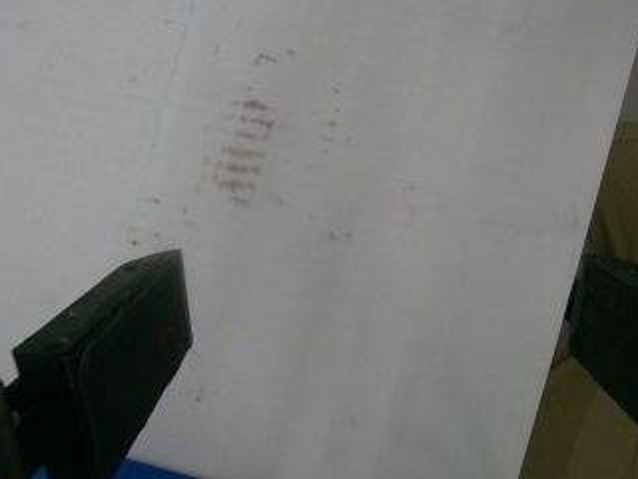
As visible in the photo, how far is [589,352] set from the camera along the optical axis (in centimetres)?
8.7

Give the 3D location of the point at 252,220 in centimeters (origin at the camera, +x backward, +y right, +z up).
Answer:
(-29.6, -4.5, 1.3)

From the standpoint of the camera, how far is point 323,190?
293mm

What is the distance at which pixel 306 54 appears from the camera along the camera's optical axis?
295 millimetres

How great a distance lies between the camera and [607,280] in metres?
0.081

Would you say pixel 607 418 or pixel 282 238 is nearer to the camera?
pixel 282 238

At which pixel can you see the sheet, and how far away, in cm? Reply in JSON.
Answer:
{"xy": [361, 300], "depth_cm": 29.0}

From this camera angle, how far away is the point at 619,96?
280mm

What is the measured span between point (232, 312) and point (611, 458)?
365mm

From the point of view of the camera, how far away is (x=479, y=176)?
0.286m

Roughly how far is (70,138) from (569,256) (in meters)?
0.350

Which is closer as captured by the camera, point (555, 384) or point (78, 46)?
point (78, 46)

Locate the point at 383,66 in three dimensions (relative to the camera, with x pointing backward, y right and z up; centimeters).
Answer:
(-29.1, 4.4, 11.7)

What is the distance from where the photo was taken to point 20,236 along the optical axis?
30.8 centimetres

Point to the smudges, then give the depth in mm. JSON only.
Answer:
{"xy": [242, 150], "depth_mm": 297}

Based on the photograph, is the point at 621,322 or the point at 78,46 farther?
the point at 78,46

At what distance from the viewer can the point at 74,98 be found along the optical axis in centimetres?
30.6

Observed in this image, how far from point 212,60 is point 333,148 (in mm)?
104
